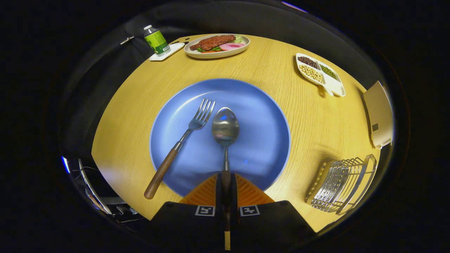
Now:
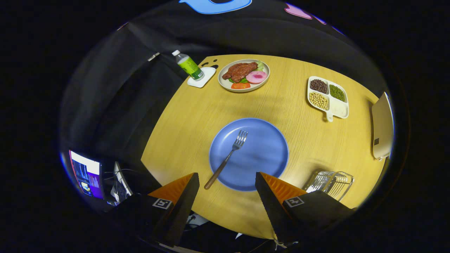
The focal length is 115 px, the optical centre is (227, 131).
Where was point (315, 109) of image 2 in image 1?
[308, 82]
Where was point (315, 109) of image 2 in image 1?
[309, 82]
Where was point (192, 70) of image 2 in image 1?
[158, 43]
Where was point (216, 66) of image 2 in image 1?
[187, 42]
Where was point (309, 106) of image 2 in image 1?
[301, 78]
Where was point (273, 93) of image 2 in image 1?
[253, 61]
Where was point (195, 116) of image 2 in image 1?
[147, 89]
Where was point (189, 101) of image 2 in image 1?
[145, 74]
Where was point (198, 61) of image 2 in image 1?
[169, 41]
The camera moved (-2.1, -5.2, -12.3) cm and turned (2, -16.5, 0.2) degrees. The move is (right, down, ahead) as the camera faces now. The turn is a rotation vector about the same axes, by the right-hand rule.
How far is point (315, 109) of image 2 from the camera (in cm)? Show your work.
Same point in image 1: (309, 82)
Lens distortion: too large to triangulate
Estimated depth: about 26.6 cm
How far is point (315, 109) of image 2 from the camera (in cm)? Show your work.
Same point in image 1: (309, 82)
Lens distortion: too large to triangulate
Estimated depth: about 26.5 cm
